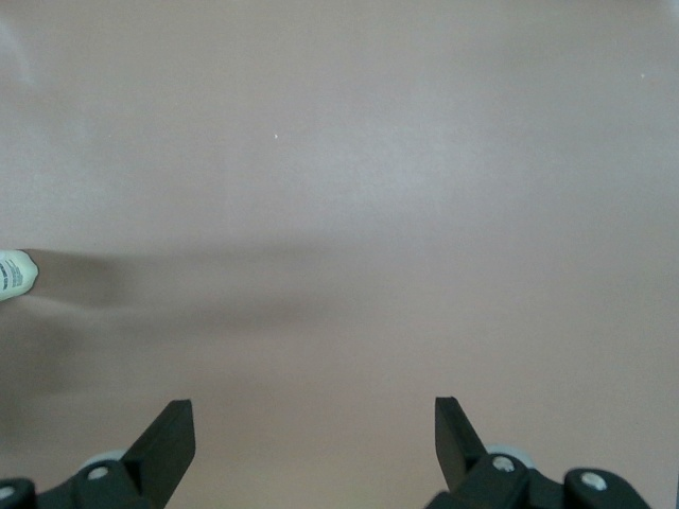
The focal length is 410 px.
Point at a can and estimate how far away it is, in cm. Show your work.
Location: (16, 274)
Endpoints: (19, 250), (19, 295)
Size in the image = 295 − 250 = 45 px
Actual size ≈ 6.6 cm
Depth = focal length × actual size ÷ size in the image = 410 × 6.6 ÷ 45 = 60.1 cm
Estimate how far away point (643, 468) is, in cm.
72.3
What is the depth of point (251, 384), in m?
0.671
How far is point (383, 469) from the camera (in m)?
0.701
